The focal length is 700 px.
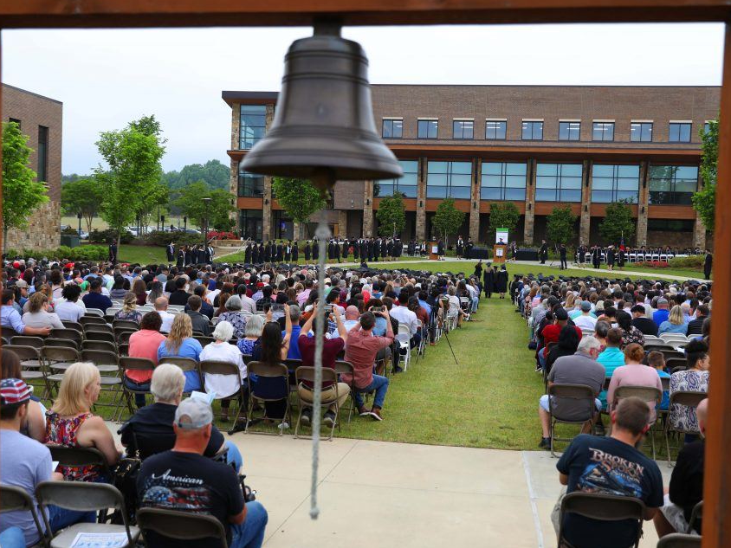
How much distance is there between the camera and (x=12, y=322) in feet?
33.0

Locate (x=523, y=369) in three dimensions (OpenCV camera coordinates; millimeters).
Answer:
(3130, 1886, 13786)

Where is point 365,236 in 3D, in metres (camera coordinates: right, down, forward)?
(-0.03, -3.19, 59.68)

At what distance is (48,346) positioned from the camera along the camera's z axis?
29.9 ft

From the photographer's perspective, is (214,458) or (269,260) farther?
(269,260)

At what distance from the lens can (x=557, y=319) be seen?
11.0 metres

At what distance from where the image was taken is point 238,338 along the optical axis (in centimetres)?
1068

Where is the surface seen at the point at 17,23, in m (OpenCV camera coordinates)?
(-1.38, -0.99, 2.76)

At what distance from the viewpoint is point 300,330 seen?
9.79m

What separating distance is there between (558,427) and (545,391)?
82.6 inches

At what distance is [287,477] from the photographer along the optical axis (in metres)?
6.89

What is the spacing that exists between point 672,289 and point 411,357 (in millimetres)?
8371

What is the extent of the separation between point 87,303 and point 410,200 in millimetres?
48808

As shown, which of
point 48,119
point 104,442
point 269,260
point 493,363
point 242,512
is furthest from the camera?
point 48,119

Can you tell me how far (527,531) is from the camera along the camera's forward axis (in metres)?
5.70

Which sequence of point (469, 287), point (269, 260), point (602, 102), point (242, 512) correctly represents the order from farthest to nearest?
1. point (602, 102)
2. point (269, 260)
3. point (469, 287)
4. point (242, 512)

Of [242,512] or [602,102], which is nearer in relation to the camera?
[242,512]

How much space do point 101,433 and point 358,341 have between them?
4.81 m

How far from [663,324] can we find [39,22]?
11863 mm

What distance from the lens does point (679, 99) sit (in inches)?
2319

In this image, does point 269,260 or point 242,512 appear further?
point 269,260

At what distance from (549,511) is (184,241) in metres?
54.3

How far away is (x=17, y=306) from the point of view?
1200 cm
